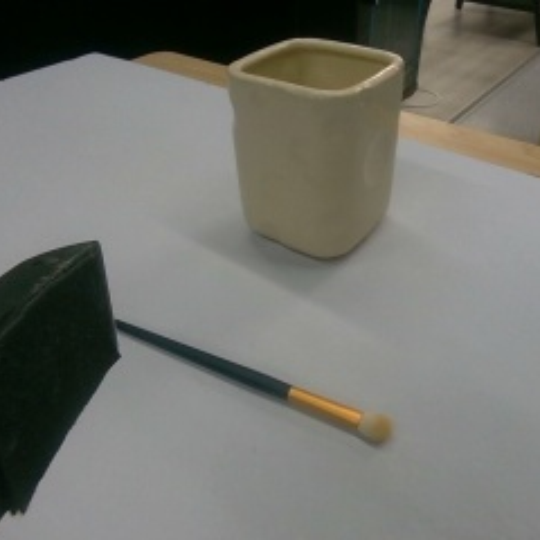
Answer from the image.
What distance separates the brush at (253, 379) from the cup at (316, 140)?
About 12.4 cm.
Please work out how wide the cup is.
About 9.5 cm.
